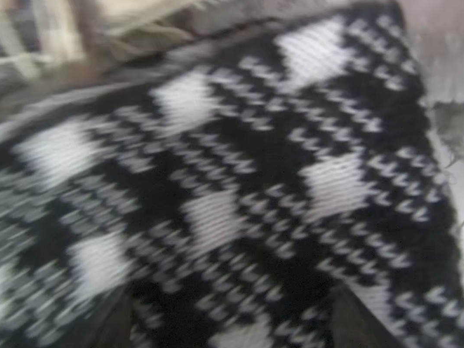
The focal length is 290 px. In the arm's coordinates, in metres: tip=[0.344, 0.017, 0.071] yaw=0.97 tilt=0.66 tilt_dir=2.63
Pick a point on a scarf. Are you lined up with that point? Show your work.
Scarf: at (225, 177)
Going straight down, the gripper lands at: (233, 306)
Gap right in the image ≈ -0.003 m
Gap up in the image ≈ 0.039 m
Image right, in the arm's axes = (cos(yaw), sin(yaw)) = (cos(0.97), sin(0.97)) = (0.565, 0.825)
Image up, in the arm's axes = (-sin(yaw), cos(yaw)) = (-0.825, 0.565)
Move = gap right * image right + gap up * image up = -0.003 * (0.565, 0.825) + 0.039 * (-0.825, 0.565) = (-0.034, 0.020) m
New position = tip + move = (0.344, 0.017) + (-0.034, 0.020) = (0.310, 0.037) m
Distance to move = sqrt((-0.034)^2 + 0.020^2) = 0.039 m
Lined up (within 0.02 m)? 0.039 >= 0.02, so no
